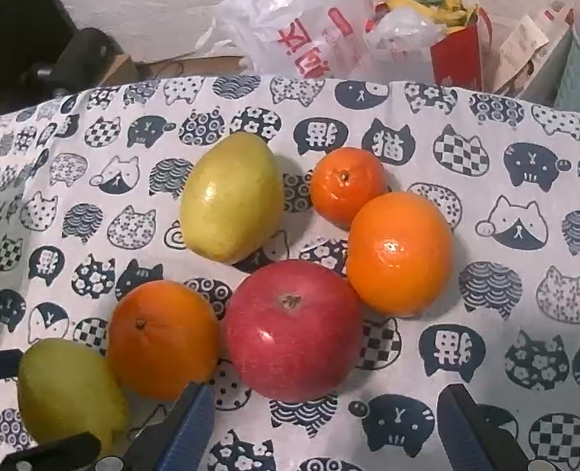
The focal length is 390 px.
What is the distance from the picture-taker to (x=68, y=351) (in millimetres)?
192

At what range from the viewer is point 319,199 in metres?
0.228

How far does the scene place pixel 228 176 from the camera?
0.217m

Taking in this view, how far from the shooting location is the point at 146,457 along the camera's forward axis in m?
0.076

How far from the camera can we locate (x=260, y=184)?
0.717ft

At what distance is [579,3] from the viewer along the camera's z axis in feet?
1.371

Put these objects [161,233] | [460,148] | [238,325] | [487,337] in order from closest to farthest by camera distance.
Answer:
[238,325] < [487,337] < [460,148] < [161,233]

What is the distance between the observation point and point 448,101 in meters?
0.252

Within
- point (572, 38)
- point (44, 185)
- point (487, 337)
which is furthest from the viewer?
point (572, 38)

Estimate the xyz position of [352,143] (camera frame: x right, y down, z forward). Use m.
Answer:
(0.043, -0.065, 0.268)

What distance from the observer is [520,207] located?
8.93 inches

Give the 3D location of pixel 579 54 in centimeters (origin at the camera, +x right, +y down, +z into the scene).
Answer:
(42.7, -30.2, 43.3)

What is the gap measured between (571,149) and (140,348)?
0.300 metres

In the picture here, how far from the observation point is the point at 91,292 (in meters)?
0.266

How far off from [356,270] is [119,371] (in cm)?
13.8

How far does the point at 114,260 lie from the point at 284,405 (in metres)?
0.166

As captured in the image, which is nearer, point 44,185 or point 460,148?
point 460,148

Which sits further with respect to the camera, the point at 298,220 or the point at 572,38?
the point at 572,38

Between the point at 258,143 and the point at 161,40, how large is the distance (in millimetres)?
888

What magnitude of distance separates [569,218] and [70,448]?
32.1 centimetres

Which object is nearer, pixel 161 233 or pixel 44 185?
pixel 161 233

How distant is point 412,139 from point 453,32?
36.6 cm

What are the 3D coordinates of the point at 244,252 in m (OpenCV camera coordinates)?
(-0.026, 0.009, 0.226)
